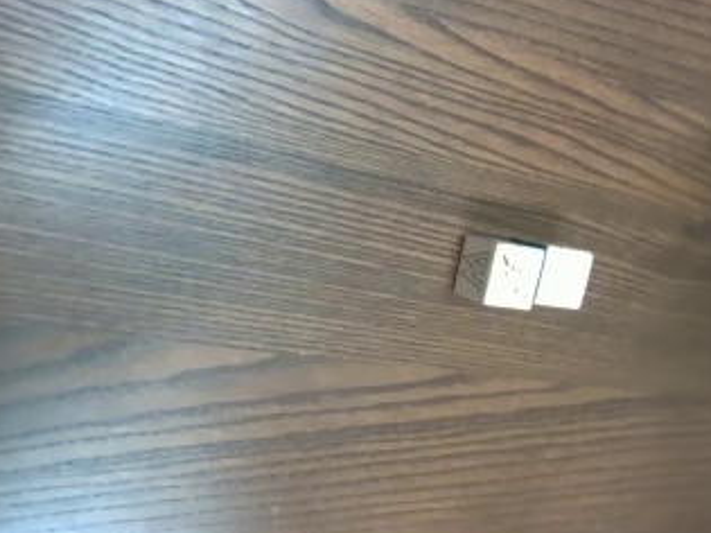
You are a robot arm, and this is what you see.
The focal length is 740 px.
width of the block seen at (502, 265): 4.0cm.
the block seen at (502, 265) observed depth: 35.0cm.
